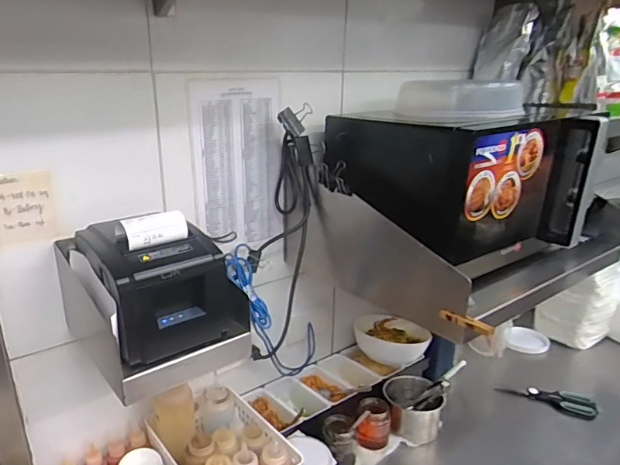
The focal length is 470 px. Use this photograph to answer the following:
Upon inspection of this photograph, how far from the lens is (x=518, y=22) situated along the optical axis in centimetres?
109.8

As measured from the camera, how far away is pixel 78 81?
2.058ft

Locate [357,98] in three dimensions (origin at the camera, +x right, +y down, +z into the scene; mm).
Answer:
(118, -358, 1303)

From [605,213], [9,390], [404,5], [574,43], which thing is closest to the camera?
[9,390]

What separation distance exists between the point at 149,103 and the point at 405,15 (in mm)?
787

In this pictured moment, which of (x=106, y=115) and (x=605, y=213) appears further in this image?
(x=605, y=213)

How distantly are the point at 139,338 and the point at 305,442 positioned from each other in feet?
1.548

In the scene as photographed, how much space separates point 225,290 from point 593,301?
106.1cm

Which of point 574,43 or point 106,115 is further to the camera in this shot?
point 574,43

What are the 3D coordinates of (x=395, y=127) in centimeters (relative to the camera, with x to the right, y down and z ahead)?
(13.2, -16.8, 79.1)

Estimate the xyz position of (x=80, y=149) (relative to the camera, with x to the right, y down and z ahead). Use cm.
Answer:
(-33.7, -12.1, 64.7)

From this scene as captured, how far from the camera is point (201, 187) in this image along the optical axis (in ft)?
2.641

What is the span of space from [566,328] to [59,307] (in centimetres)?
123.0

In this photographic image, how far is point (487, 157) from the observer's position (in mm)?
719

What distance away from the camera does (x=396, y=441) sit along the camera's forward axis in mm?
971

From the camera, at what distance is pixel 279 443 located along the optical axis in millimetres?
751

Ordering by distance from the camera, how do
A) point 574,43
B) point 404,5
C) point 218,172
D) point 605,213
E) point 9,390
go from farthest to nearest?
point 404,5 → point 574,43 → point 605,213 → point 218,172 → point 9,390

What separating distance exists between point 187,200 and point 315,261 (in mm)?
278

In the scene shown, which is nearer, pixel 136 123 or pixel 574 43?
pixel 136 123

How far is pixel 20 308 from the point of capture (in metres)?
0.635

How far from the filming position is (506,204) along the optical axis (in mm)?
793

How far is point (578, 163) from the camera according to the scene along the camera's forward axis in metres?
0.904

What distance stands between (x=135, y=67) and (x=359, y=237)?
17.77 inches
